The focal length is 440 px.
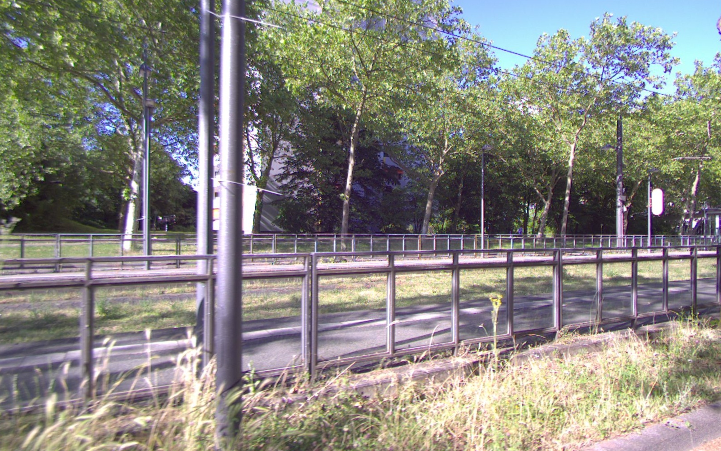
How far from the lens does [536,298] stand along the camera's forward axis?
6723mm

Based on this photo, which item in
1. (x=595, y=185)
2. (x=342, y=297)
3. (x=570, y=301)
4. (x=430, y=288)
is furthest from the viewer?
(x=595, y=185)

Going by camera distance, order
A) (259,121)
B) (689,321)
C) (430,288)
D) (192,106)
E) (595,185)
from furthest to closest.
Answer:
(595,185) > (259,121) > (430,288) > (689,321) > (192,106)

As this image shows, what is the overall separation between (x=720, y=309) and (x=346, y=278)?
322 inches

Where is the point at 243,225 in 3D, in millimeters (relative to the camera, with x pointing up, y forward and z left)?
(46, 50990, 13268)

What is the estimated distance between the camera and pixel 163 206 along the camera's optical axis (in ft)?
203

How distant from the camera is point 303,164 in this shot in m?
50.2

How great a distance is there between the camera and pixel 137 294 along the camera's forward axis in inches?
365

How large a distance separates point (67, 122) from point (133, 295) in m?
26.3

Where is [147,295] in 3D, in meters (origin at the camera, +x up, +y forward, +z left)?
(-1.37, 9.22, 4.33)

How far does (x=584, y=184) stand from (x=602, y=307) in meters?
51.3

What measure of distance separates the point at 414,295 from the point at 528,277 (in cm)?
437

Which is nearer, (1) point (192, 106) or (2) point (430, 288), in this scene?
(1) point (192, 106)

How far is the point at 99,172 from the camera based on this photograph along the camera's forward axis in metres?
36.5

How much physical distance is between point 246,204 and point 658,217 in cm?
6275

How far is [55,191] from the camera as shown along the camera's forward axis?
35.0 meters

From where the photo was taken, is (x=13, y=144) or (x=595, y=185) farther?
(x=595, y=185)

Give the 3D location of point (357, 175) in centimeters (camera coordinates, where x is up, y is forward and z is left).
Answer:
(452, 4157, 22)

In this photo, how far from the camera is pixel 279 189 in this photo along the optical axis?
44.5m

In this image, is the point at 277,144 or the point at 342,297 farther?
the point at 277,144

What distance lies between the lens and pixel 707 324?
5.32 m

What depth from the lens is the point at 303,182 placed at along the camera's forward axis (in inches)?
1969

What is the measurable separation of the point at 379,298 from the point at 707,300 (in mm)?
5350
